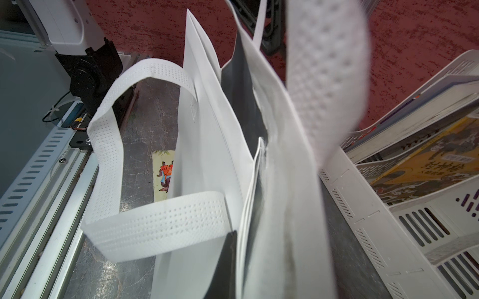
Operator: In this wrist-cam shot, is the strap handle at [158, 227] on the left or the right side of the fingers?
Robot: Left.
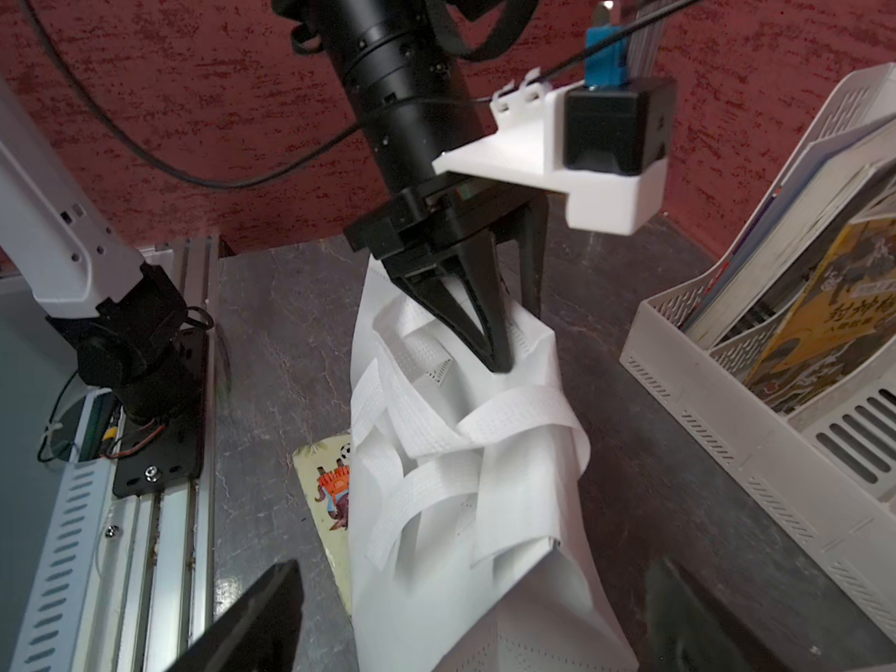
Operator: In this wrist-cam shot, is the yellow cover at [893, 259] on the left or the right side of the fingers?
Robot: Right.
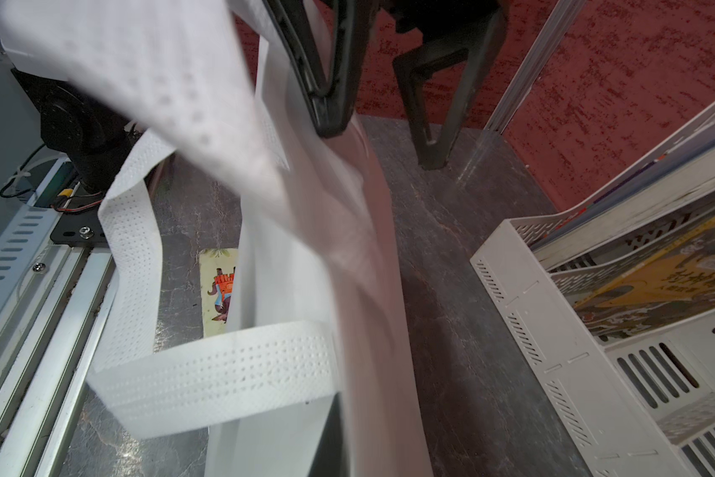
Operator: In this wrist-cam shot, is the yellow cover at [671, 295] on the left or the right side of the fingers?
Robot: Right.
